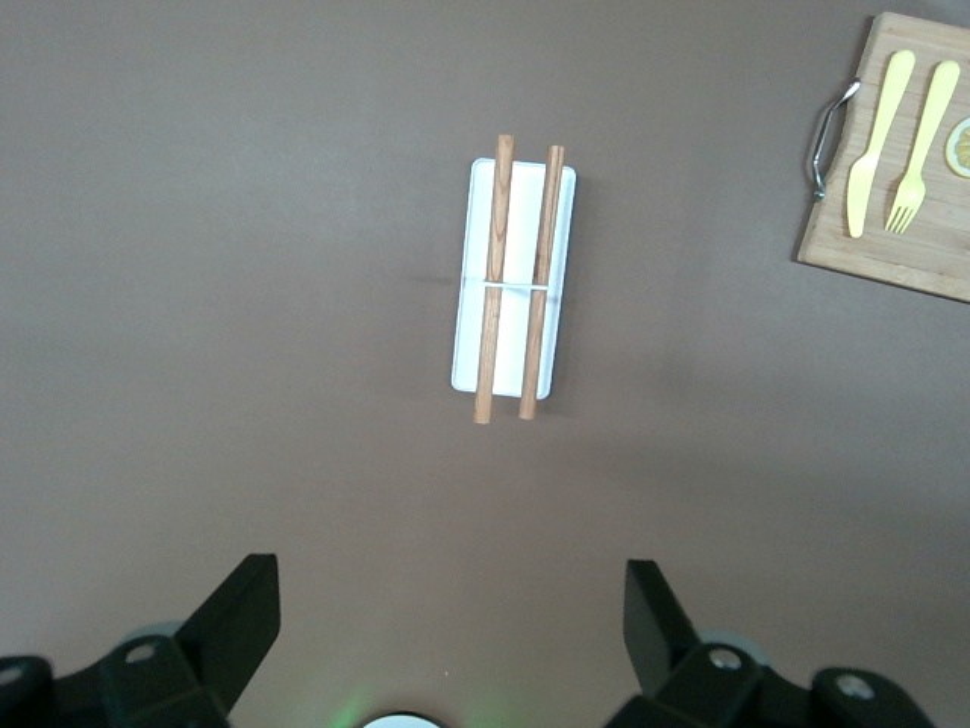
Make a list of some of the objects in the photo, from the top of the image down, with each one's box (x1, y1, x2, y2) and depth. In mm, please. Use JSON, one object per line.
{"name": "wooden cutting board", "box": [797, 14, 970, 302], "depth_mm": 586}
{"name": "yellow knife", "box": [846, 50, 915, 238], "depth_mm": 571}
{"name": "yellow fork", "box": [887, 61, 959, 234], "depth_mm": 572}
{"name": "wooden stick", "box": [473, 135, 514, 423], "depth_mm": 482}
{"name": "wooden stick", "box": [518, 146, 564, 420], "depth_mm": 496}
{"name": "white rectangular tray", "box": [452, 159, 576, 399], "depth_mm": 597}

